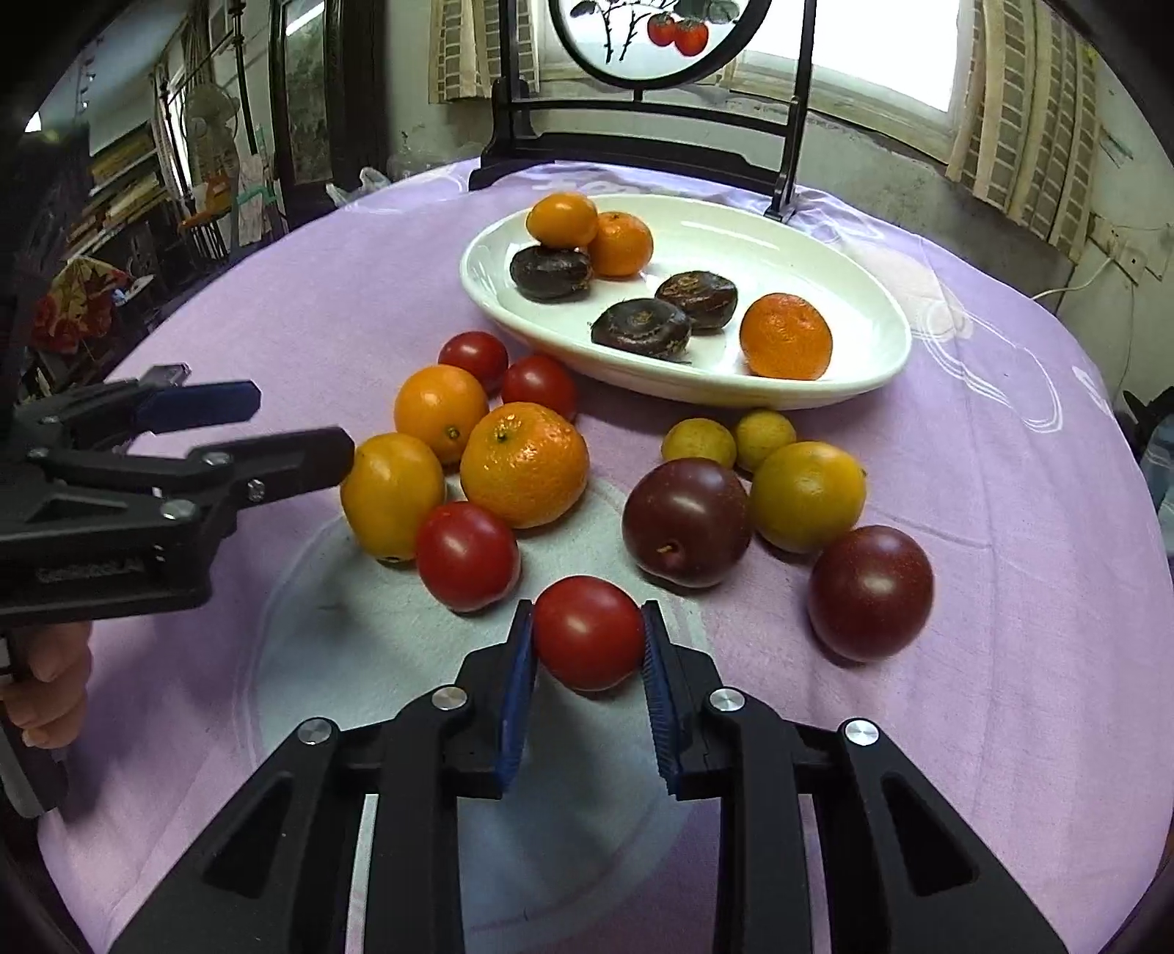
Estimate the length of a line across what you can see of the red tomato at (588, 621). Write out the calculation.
Physical size ≈ 2.9 cm
Endpoints: (588, 576), (588, 691)
Apparent size = 691 − 576 = 115 px
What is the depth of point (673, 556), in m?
0.12
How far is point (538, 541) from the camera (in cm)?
15.0
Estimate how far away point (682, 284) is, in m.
0.20
